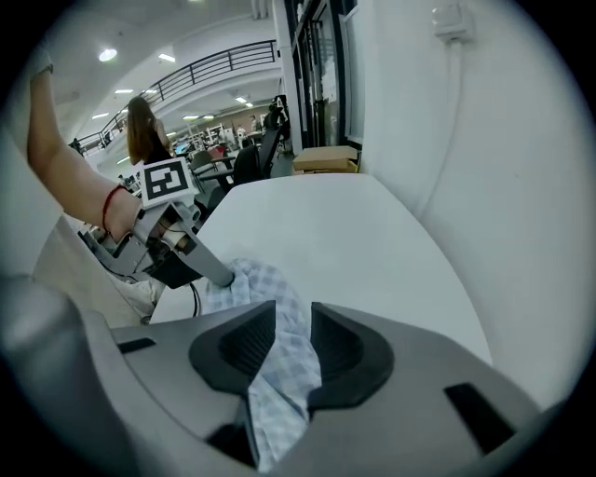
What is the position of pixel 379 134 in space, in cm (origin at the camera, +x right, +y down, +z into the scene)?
(31.6, -37.7, 41.5)

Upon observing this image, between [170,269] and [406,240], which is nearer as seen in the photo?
[170,269]

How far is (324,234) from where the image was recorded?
12.01 inches

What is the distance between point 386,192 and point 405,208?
9.7 centimetres

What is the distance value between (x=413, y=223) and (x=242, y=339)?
1.384 ft

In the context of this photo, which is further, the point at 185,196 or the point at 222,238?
the point at 222,238

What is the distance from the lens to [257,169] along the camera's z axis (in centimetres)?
106.2

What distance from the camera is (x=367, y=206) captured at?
371 millimetres

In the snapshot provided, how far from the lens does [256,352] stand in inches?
3.06

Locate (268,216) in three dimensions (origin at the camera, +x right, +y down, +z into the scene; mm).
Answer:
(-71, -50, 372)

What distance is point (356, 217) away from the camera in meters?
0.34

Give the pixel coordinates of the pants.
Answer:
(266, 284)

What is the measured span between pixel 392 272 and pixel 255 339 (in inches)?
9.65

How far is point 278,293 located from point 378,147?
23.70 inches

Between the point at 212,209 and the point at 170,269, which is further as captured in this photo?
the point at 212,209

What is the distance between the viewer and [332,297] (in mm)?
202

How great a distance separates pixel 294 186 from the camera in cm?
49.5

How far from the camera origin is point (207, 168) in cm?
240.1
